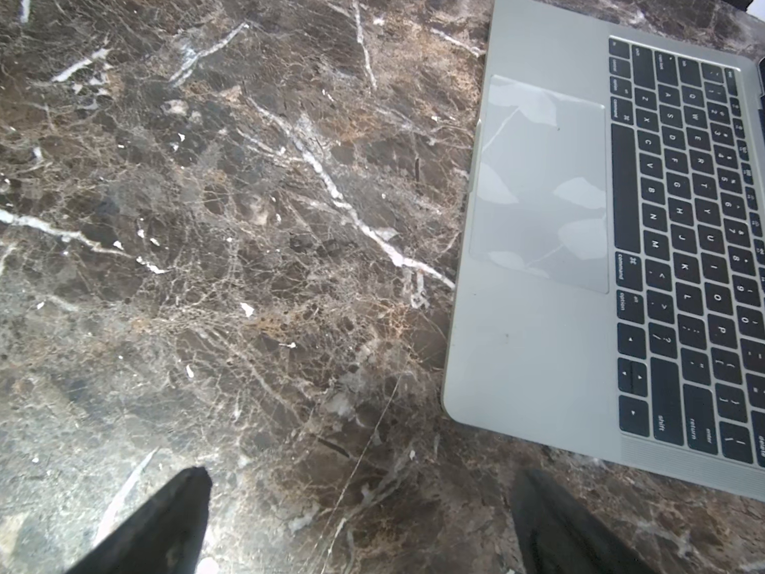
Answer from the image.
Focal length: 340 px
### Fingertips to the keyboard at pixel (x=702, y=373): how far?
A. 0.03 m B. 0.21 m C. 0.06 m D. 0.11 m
B.

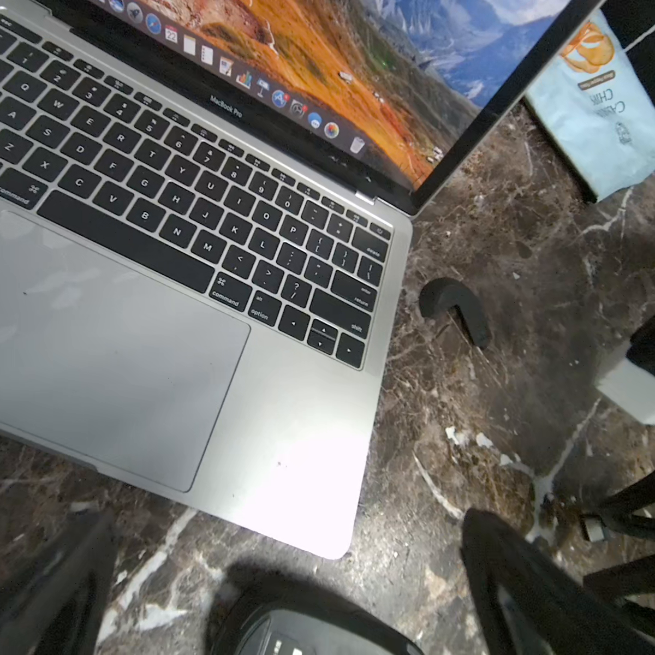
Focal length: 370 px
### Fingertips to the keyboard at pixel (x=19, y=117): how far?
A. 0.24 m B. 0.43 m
A.

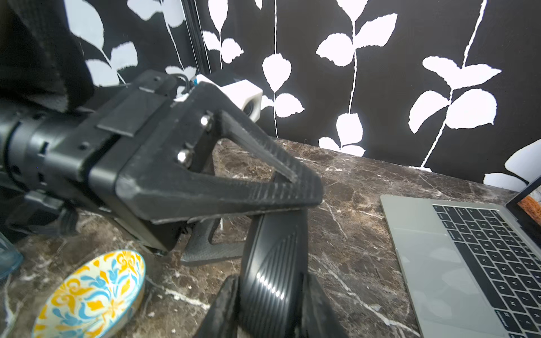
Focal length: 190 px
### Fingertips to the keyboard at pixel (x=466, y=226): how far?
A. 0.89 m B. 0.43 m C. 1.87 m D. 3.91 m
B.

